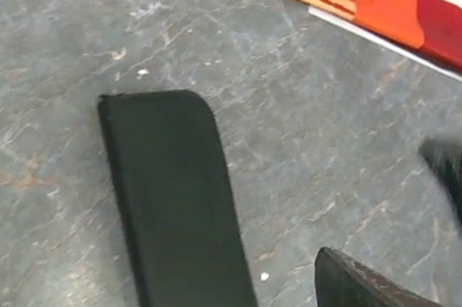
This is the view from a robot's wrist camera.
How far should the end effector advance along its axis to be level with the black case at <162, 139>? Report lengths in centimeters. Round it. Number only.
23
